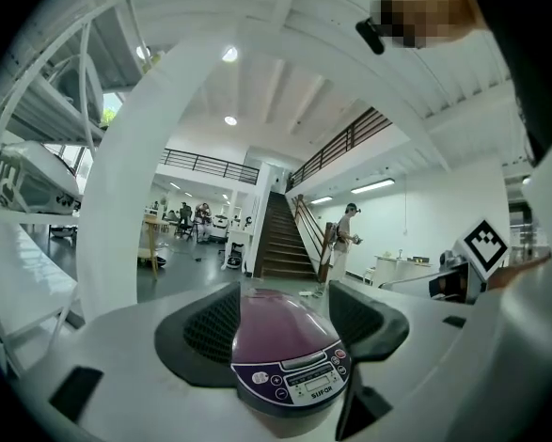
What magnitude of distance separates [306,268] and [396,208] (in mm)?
2450

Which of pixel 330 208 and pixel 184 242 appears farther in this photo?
pixel 330 208

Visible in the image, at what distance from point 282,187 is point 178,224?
5080 millimetres

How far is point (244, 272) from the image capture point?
255.3cm

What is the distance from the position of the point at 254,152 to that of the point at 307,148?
113.79 inches

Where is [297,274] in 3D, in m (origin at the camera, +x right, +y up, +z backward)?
(0.434, -1.094, -2.791)

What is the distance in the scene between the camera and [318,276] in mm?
2801

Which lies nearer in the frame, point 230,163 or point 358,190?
point 358,190

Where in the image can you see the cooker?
(280, 339)

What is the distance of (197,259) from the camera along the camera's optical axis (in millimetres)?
2662

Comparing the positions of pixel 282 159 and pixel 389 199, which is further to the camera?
pixel 282 159

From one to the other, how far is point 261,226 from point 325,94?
18.309ft

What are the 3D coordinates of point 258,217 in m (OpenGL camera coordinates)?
(-0.316, 0.057, -2.489)

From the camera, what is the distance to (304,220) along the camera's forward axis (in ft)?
14.203

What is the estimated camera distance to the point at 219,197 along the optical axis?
657.5 cm

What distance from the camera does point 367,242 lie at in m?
3.176

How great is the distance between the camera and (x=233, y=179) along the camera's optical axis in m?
6.073

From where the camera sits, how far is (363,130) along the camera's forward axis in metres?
2.343
